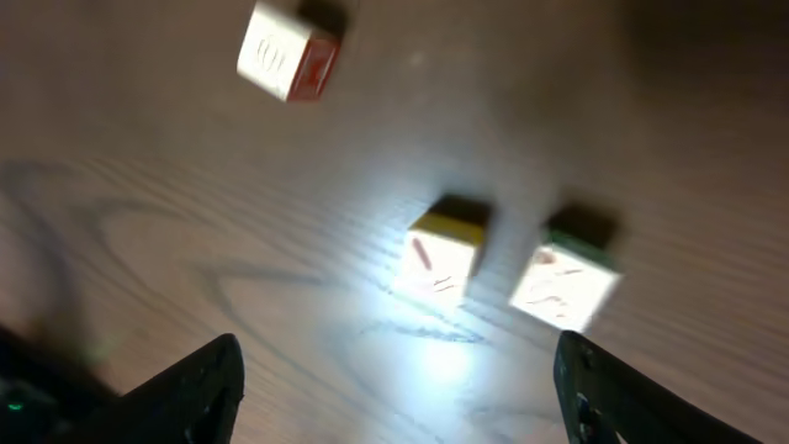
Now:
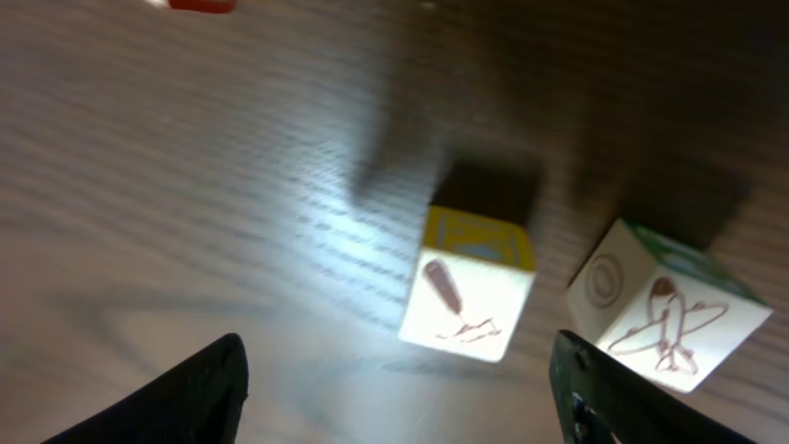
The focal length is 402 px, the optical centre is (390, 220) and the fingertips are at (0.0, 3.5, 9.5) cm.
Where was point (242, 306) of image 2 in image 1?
[304, 278]
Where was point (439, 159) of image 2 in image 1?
[434, 187]
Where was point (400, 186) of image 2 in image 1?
[409, 202]
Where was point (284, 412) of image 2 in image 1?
[329, 367]
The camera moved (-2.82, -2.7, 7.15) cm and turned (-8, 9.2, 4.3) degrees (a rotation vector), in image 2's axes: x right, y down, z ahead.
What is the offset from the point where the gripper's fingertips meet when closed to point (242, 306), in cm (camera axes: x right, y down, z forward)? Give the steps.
Match in image 1: (304, 278)
Lens distortion: small
With the camera's turn undone = (304, 278) rotated by (8, -9.2, -4.3) degrees = (238, 232)
Shift in y = 232 − 306 = -74 px
Pixels from centre = 232 − 220 = 12 px
Depth = (focal length × move down − pixels from centre × move ahead) / shift = (402 × (-2.7) − 12 × 7.15) / (-74) = (-1085.4 − 85.8) / (-74) = -1171.2 / (-74) = 15.8 cm
Right of the camera = (x − centre x) × depth / focal length = (242 − 390) × 15.8 / 402 = -5.8 cm
Down from the camera = (y − centre y) × depth / focal length = (306 − 220) × 15.8 / 402 = 3.4 cm
Offset = (right, down, depth) − fingertips = (-5.8, 3.4, 15.8) − (0.0, 3.5, 9.5) = (-5.8, -0.1, 6.3) cm
Is that point where the fingertips would close? no
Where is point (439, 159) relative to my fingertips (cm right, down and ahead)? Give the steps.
Match in image 1: (434, 187)
Lens distortion: small
With the camera's turn undone = (434, 187) rotated by (8, -9.2, -4.3) degrees = (365, 129)
Shift in x = 365 − 439 = -74 px
Pixels from centre = 365 − 390 = -25 px
Depth = (focal length × move right − pixels from centre × move ahead) / shift = (402 × (-2.82) − (-25) × 7.15) / (-74) = (-1133.64 − (-178.75)) / (-74) = -954.89 / (-74) = 12.9 cm
Right of the camera = (x − centre x) × depth / focal length = (439 − 390) × 12.9 / 402 = 1.6 cm
Down from the camera = (y − centre y) × depth / focal length = (159 − 220) × 12.9 / 402 = -2.0 cm
Offset = (right, down, depth) − fingertips = (1.6, -2.0, 12.9) − (0.0, 3.5, 9.5) = (1.6, -5.5, 3.4) cm
Is that point where the fingertips would close? no
